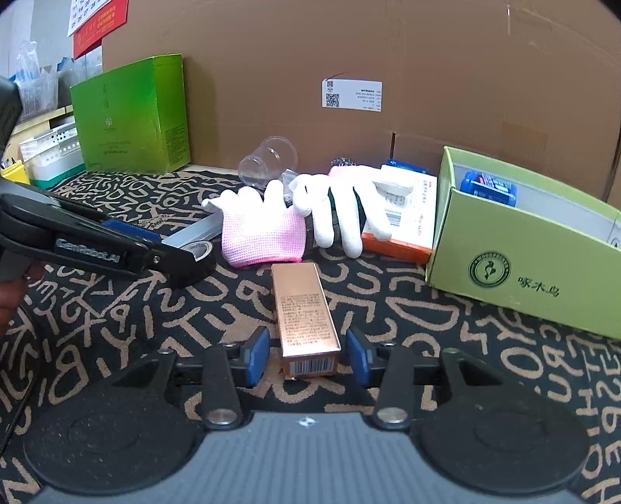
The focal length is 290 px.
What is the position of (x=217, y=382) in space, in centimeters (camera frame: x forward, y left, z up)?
(7.1, 2.5, -3.2)

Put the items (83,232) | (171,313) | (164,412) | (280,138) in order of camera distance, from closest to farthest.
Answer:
(164,412) → (83,232) → (171,313) → (280,138)

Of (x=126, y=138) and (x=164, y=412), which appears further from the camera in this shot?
(x=126, y=138)

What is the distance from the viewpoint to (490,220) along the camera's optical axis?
6.89 inches

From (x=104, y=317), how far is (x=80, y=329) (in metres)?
0.023

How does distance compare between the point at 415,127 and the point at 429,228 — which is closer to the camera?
the point at 429,228

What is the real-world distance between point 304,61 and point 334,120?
0.097 meters

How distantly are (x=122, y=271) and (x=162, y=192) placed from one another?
30.0 centimetres

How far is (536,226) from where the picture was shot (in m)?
0.158

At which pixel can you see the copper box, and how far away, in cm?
(305, 310), 15.5 cm

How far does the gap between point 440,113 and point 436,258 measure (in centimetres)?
21.2

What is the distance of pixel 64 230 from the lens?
9.4 centimetres

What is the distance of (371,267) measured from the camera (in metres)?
0.250

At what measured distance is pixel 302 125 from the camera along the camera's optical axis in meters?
0.380

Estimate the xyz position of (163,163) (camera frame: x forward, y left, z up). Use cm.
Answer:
(42.5, 24.5, 17.0)

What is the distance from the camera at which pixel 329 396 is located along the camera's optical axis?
151mm

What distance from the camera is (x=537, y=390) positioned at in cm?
14.0

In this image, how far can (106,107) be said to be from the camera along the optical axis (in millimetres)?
375
